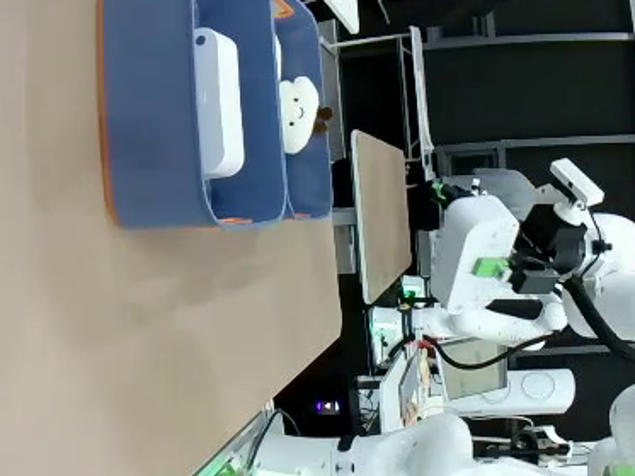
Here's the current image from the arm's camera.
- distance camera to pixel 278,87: 64 cm
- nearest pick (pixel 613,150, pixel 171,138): Pixel 171,138
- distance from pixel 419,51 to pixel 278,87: 379 cm
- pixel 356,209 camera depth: 200 cm
